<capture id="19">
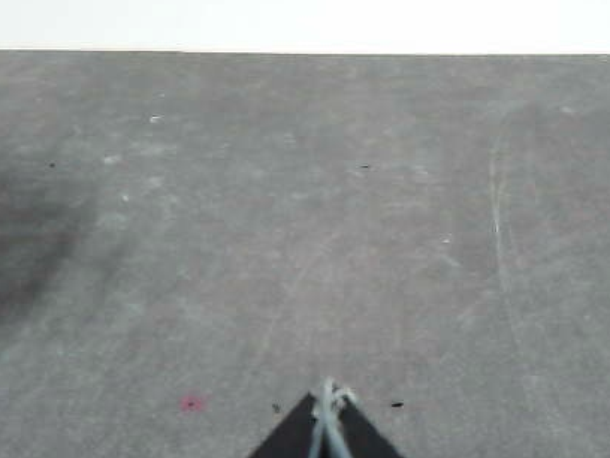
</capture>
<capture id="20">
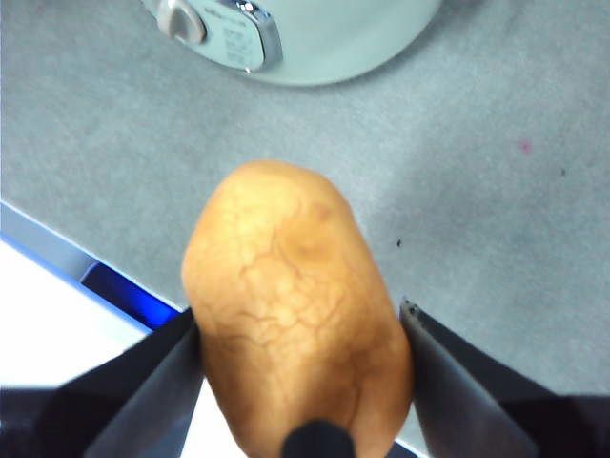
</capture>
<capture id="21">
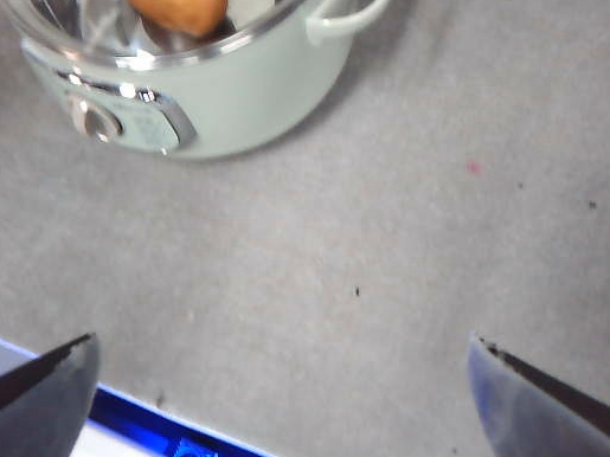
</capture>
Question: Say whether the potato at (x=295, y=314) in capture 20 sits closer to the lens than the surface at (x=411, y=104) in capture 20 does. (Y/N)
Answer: Y

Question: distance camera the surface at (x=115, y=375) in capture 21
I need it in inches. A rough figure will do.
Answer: Around 15 in.

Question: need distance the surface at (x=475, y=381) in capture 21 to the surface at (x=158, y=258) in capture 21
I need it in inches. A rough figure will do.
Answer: Estimated: 13 in.

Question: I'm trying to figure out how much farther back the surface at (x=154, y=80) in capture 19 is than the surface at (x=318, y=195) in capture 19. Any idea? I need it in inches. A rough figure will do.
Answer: About 8 in.

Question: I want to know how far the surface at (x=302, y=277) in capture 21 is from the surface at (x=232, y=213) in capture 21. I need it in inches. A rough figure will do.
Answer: Around 3 in.

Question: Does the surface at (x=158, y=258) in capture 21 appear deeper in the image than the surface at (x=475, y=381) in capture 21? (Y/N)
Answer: Y

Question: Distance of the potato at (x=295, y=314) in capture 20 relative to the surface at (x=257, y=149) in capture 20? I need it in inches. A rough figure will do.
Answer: My estimate is 11 in.

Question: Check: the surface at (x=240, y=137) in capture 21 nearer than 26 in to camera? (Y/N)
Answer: Y

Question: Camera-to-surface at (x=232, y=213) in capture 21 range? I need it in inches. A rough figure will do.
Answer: Maybe 17 in.

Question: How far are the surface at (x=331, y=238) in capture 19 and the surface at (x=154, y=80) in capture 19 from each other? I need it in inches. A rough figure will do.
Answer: The distance is about 13 in.

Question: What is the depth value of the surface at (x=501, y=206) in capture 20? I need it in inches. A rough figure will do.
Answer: Somewhere near 14 in.

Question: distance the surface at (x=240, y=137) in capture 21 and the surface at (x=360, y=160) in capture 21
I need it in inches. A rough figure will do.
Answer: Roughly 4 in.

